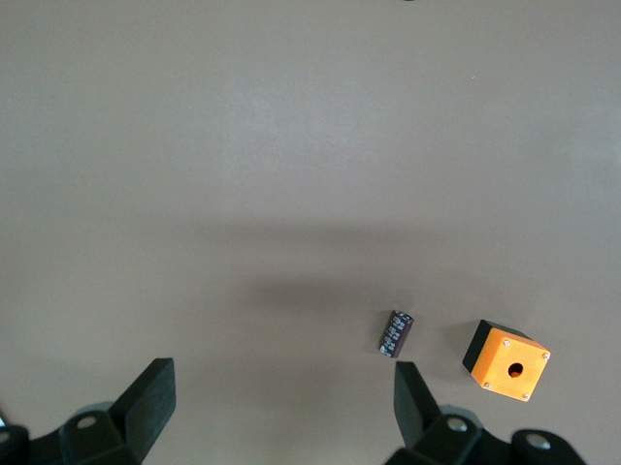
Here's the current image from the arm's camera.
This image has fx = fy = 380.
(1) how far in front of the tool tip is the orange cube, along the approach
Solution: about 12 inches
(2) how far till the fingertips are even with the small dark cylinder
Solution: about 14 inches
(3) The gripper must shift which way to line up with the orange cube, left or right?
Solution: right
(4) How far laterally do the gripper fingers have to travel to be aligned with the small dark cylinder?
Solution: right: 5 inches
